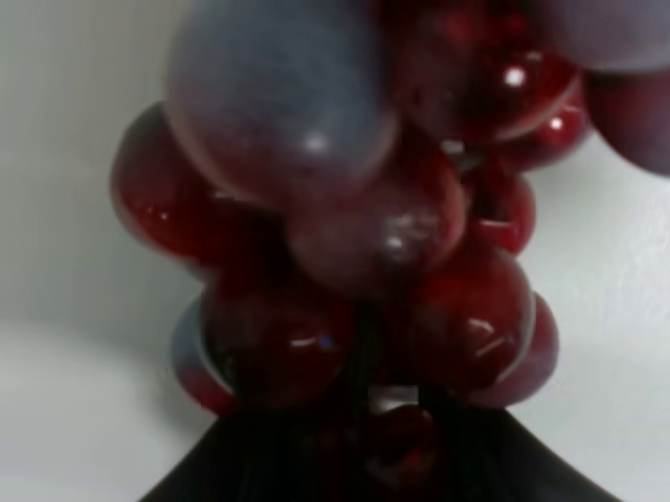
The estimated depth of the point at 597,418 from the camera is 0.128 metres.
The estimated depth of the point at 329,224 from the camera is 0.073 metres.
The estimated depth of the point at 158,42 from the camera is 0.098 metres.
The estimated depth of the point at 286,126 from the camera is 0.063 metres.
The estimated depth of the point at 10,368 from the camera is 0.124 metres.
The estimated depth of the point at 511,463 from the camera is 0.080 metres.
